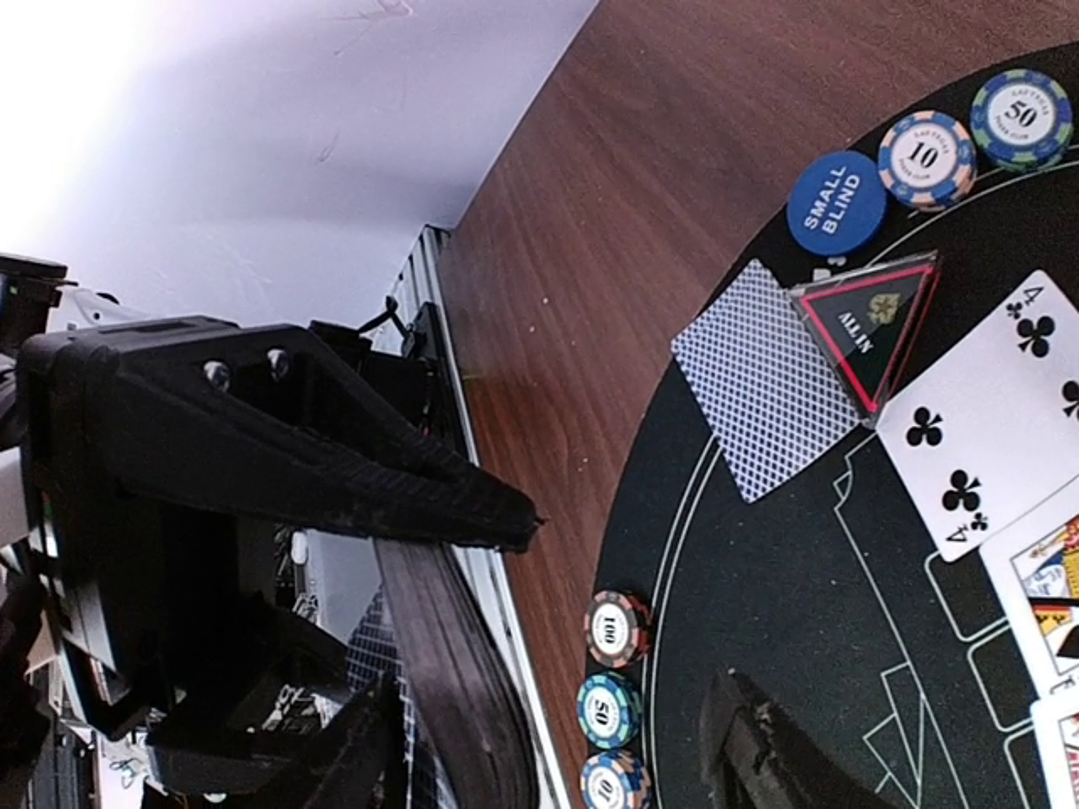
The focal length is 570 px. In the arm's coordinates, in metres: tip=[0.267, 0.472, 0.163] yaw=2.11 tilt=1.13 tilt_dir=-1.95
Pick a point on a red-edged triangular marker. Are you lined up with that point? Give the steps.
Red-edged triangular marker: at (864, 316)
Going straight down, the gripper lands at: (872, 636)
Offset right in the picture: about 0.022 m
Offset up in the picture: about 0.116 m
Picture right, in the arm's axes = (cos(yaw), sin(yaw)) = (cos(2.11), sin(2.11)) = (-0.513, 0.858)
Picture up, in the arm's axes = (-sin(yaw), cos(yaw)) = (-0.858, -0.513)
Move = offset right * picture right + offset up * picture up = 0.022 * (-0.513, 0.858) + 0.116 * (-0.858, -0.513) = (-0.111, -0.041) m
Target = tip + move = (0.267, 0.472) + (-0.111, -0.041) = (0.156, 0.431) m
Length of the move = sqrt((-0.111)^2 + (-0.041)^2) = 0.118 m
Lined up (within 0.02 m)? 0.118 >= 0.02, so no
